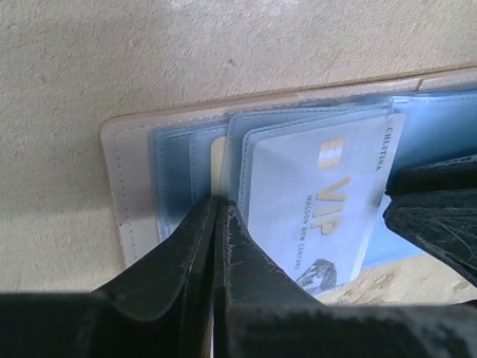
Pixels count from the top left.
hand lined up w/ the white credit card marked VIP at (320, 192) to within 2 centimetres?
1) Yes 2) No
2)
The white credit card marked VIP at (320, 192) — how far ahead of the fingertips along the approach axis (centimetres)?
0.9 centimetres
